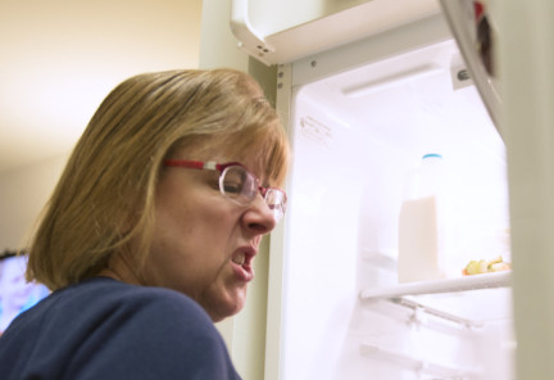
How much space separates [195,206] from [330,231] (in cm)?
75

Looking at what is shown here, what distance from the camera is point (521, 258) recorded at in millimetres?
321

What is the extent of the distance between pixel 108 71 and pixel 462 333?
3.16 metres

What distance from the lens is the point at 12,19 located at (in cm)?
399

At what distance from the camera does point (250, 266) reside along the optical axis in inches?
35.0

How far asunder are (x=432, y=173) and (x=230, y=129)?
36.0 inches

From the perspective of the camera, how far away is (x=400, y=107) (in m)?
1.57

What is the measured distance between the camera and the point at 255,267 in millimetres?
1486

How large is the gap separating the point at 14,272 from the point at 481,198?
13.9 feet

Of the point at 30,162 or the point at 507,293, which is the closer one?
the point at 507,293

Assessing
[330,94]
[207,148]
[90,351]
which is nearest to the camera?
[90,351]

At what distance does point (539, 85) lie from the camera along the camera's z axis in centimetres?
34

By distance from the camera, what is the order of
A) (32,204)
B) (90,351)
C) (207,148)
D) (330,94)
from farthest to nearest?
(32,204), (330,94), (207,148), (90,351)

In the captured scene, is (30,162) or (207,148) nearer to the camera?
(207,148)

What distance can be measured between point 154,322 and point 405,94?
1057 mm

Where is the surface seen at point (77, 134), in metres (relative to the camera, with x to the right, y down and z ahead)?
(-1.18, -0.33, 5.14)

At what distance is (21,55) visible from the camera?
4.33 metres

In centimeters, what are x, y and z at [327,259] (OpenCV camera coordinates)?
(9, 12, 153)

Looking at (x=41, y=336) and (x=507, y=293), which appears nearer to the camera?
(x=41, y=336)

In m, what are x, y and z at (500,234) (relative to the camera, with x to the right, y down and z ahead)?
(0.44, 0.09, 1.66)

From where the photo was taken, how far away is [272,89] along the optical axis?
1602 millimetres

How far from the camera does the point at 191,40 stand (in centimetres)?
420

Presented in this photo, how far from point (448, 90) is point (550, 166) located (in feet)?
3.93
